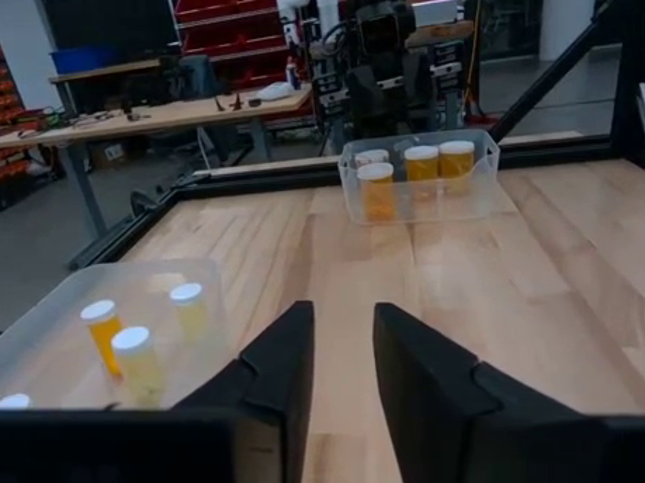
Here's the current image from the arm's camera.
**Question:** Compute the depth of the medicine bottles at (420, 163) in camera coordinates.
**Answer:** 58.8 centimeters

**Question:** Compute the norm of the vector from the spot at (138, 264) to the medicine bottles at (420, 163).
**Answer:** 36.5 centimeters

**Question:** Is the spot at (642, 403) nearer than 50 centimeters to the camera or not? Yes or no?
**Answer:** yes

